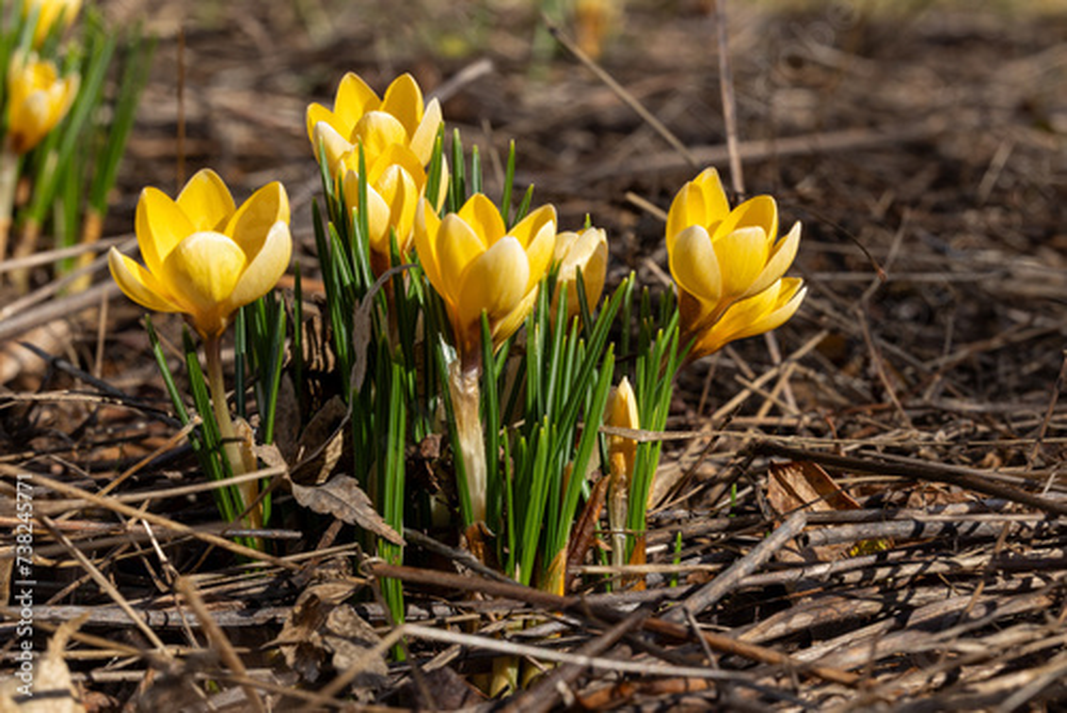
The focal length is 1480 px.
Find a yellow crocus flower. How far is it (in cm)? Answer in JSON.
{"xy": [619, 462], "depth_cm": 32.8}
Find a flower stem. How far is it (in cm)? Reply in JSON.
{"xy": [229, 430], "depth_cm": 32.1}
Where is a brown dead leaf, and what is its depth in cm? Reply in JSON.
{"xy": [329, 637], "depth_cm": 31.0}
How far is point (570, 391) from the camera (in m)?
0.321
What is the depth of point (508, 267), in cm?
29.1
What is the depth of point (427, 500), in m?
0.335
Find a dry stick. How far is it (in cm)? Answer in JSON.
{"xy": [600, 613], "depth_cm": 30.7}
